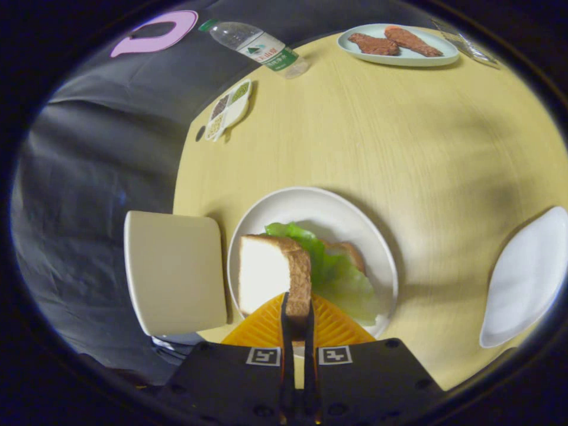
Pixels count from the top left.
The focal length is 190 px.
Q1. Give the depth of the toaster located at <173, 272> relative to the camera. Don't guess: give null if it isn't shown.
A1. ~24.2 cm

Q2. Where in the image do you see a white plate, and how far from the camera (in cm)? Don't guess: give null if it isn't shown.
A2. <300, 204>, 21.0 cm

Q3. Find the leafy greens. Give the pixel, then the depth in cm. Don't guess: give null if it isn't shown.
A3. <330, 269>, 15.4 cm

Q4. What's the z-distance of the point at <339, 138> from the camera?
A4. ~20.5 cm

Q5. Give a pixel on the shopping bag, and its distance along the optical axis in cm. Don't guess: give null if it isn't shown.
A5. null

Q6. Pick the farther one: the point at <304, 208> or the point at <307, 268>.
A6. The point at <304, 208>

